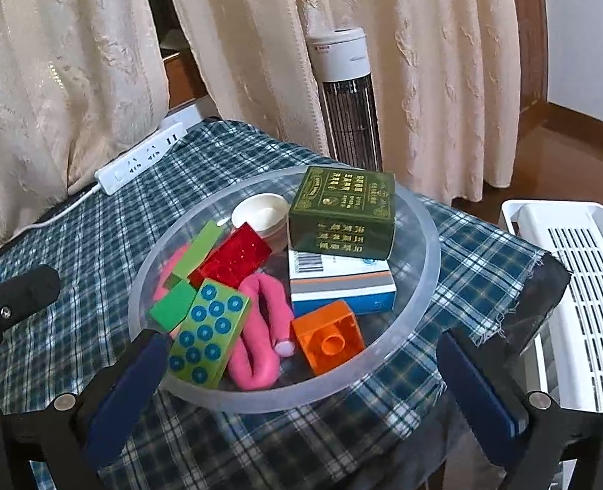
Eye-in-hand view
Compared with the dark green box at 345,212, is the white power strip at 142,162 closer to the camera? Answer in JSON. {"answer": false}
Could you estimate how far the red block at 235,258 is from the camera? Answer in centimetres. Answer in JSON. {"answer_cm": 23.6}
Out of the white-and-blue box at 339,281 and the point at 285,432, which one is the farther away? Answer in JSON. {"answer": "white-and-blue box at 339,281"}
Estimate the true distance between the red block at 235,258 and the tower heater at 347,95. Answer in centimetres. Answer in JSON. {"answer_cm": 51.5}
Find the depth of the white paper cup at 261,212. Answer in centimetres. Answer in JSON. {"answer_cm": 28.3}
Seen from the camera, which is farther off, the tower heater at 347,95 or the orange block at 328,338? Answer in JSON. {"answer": "tower heater"}
